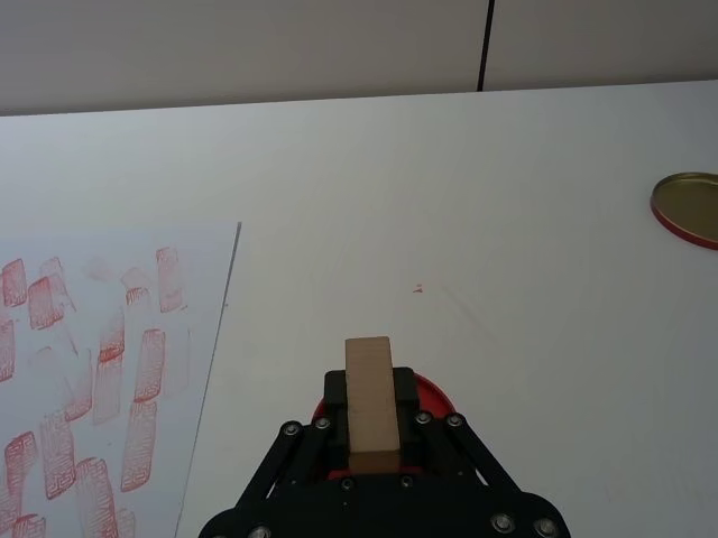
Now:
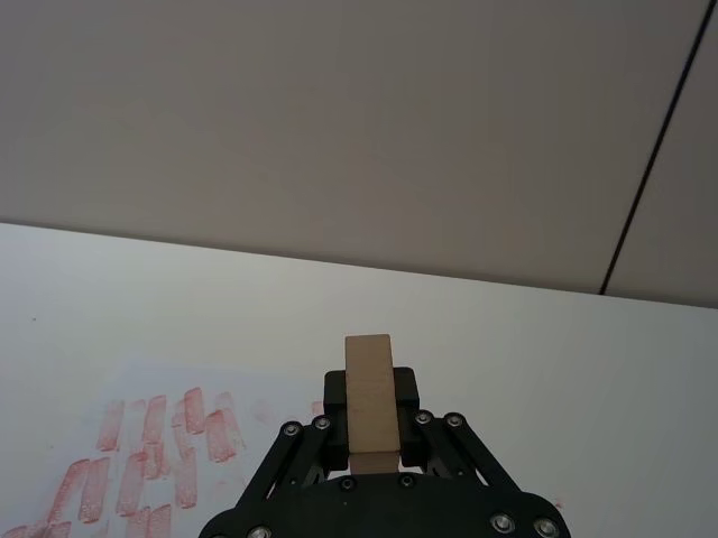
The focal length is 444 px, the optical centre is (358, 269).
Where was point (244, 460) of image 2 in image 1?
[75, 320]
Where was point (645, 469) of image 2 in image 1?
[516, 247]
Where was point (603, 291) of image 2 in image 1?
[480, 88]
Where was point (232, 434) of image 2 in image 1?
[61, 298]
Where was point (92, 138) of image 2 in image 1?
out of view
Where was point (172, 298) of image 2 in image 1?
out of view
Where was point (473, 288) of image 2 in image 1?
[341, 108]
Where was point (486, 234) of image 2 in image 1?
[341, 37]
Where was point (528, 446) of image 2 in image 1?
[396, 249]
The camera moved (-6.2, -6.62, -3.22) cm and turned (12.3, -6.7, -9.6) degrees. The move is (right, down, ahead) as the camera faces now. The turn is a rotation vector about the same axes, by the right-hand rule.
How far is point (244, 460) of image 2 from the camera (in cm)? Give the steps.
In image 1: (75, 320)
Lens distortion: small
With the camera's turn undone = (75, 320) rotated by (-12.3, 6.7, 9.6) degrees = (123, 370)
Disparity in x = 123 - 244 = -121 px
Pixels from centre = 123 - 358 = -235 px
Depth = (focal length * move right - pixels from centre * move ahead) / disparity = (444 * (-6.2) - (-235) * (-3.22)) / (-121) = (-2752.8 - 756.7) / (-121) = -3509.5 / (-121) = 29.0 cm
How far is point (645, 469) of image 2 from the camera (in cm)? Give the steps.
In image 1: (516, 247)
Lens distortion: small
With the camera's turn undone = (516, 247) rotated by (-12.3, 6.7, 9.6) degrees = (574, 377)
Disparity in y = 377 - 469 = -92 px
Pixels from centre = 377 - 269 = 108 px
Depth = (focal length * move down - pixels from centre * move ahead) / disparity = (444 * (-6.62) - 108 * (-3.22)) / (-92) = (-2939.28 - (-347.76)) / (-92) = -2591.52 / (-92) = 28.2 cm
